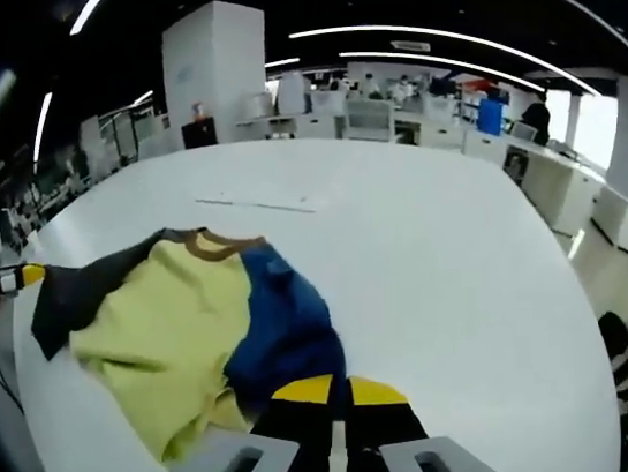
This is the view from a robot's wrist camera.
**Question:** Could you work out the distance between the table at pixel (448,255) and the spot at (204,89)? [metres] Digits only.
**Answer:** 3.10

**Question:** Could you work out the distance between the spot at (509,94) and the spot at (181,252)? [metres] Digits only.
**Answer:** 5.67

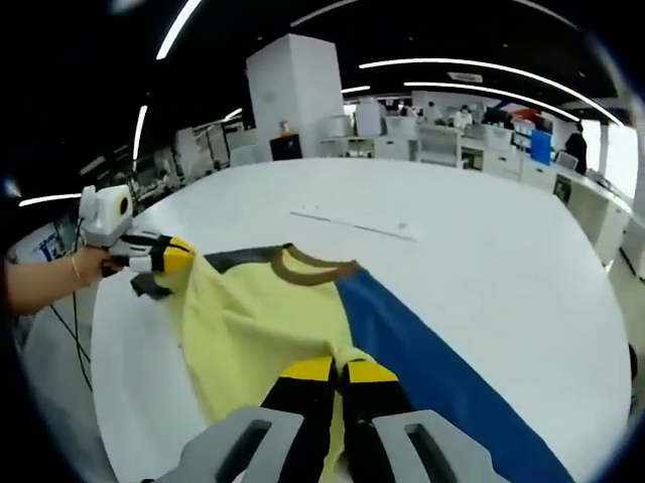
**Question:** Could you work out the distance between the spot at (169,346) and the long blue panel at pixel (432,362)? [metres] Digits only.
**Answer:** 0.30

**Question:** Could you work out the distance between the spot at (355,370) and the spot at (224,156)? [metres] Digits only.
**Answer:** 6.20

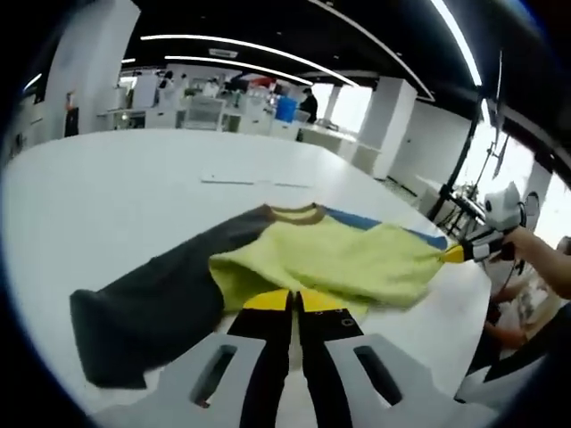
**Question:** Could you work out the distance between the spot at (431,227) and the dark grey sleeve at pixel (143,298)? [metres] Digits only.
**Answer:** 0.76

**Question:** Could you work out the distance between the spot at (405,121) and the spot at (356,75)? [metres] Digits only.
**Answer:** 1.90

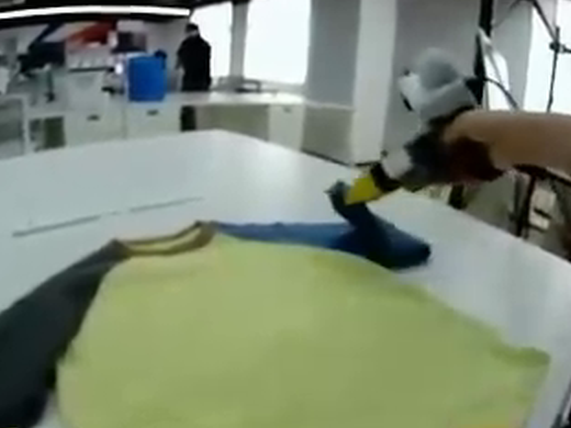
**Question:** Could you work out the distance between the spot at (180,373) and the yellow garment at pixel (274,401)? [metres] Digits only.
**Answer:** 0.07

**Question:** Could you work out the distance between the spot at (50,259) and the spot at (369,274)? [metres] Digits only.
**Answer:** 0.37

